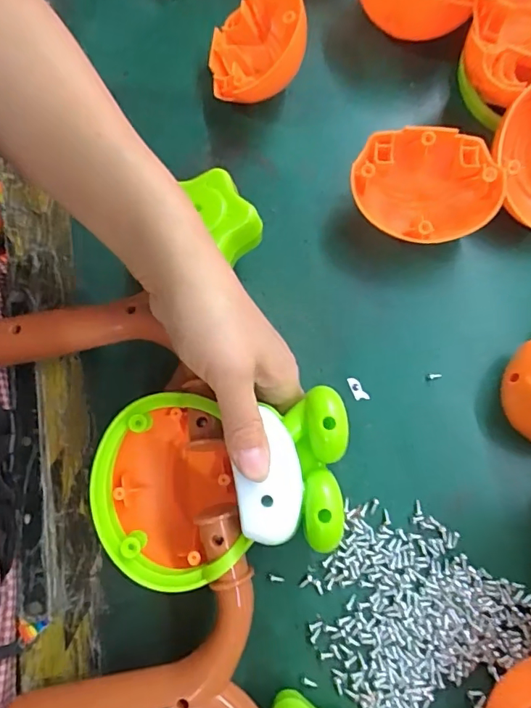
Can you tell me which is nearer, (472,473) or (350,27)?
(472,473)

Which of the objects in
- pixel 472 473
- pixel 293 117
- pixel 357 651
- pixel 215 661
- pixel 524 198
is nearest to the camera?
pixel 215 661

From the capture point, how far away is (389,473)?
0.978 feet

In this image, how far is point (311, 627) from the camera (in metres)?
0.28

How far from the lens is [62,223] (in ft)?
1.10

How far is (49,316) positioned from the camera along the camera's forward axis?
0.28m

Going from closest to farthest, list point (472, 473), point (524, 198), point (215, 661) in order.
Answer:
point (215, 661) → point (472, 473) → point (524, 198)

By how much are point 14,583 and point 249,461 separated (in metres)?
0.17

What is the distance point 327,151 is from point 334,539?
27.5 cm

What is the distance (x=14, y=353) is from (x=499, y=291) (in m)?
0.31

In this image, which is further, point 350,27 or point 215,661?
point 350,27

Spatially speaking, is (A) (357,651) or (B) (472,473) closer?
(A) (357,651)

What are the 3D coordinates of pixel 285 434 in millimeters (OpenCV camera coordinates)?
(10, 41, 247)

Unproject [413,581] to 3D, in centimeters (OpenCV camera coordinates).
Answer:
(8.6, 13.2, 28.0)

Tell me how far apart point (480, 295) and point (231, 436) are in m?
0.20

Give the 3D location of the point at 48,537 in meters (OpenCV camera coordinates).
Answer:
(-0.129, 0.109, 0.286)

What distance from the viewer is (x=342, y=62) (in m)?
0.38

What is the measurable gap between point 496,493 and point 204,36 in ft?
1.27

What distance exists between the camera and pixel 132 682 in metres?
0.25

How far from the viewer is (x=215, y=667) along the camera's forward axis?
24.1 cm

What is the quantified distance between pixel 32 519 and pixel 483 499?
0.895 ft

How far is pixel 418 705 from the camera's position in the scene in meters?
0.27

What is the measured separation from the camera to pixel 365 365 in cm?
31.2
